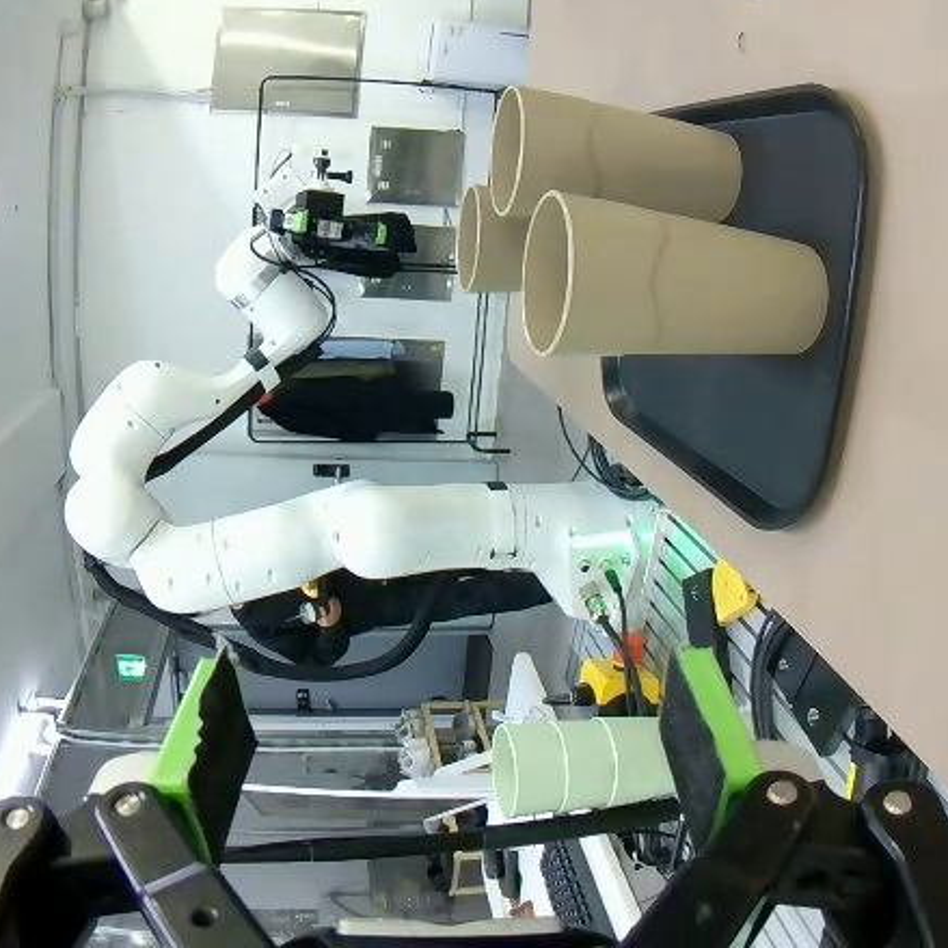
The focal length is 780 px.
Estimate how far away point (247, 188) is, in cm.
396.2
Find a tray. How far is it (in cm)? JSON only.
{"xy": [802, 432], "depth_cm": 41.7}
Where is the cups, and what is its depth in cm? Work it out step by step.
Position in the image: (672, 301)
Opposite edges: (672, 214), (672, 355)
Apparent size = 355 - 214 = 141 px
Actual size: about 7.3 cm
Distance = focal length * actual size / apparent size = 780 * 7.3 / 141 = 40.4 cm
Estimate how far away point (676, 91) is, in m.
0.569
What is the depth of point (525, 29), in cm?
384.5
